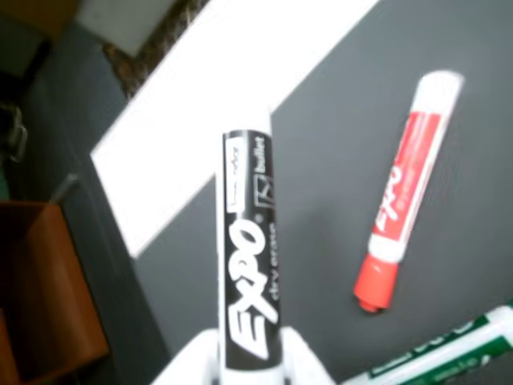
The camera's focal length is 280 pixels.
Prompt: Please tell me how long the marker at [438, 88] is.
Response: about 4.8 inches

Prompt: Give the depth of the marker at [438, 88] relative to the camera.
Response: about 5.0 inches

